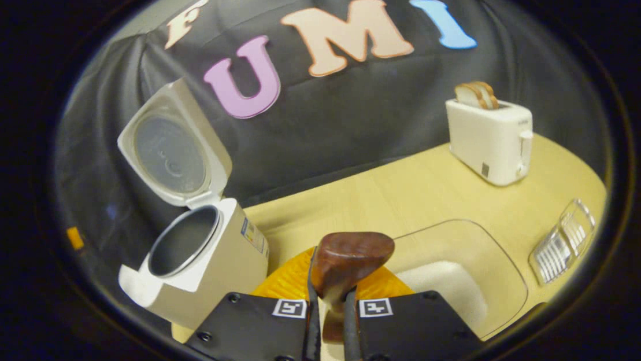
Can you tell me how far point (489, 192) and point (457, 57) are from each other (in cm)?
54.6

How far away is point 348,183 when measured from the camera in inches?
20.62

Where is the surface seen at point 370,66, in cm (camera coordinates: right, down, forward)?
(14.9, -39.9, 45.8)

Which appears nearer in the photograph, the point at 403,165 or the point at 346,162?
the point at 403,165

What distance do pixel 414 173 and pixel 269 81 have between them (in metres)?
0.54

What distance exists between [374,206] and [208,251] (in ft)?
1.10

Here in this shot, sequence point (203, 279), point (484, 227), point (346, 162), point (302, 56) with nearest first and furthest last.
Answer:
point (203, 279) → point (484, 227) → point (302, 56) → point (346, 162)

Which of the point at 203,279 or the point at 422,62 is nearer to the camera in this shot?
the point at 203,279

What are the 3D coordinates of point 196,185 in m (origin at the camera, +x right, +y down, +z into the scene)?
(-0.243, 0.014, 0.304)

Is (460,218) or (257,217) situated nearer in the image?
(460,218)

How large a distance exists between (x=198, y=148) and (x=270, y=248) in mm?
280

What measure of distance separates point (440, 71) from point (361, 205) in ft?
1.85

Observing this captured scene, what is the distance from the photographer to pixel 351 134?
583 mm

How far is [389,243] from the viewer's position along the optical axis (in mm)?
71

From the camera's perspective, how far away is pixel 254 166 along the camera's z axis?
674 millimetres

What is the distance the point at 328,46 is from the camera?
0.43 m

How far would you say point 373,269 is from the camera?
6.9 cm

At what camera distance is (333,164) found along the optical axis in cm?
64.6

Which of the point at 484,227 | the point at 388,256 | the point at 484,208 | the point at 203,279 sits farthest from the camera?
the point at 484,208

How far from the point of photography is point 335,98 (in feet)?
1.71

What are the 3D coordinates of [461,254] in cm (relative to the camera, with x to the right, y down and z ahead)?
(21.1, 13.1, 19.9)

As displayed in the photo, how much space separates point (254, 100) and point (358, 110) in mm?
346

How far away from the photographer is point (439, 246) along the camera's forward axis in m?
0.23
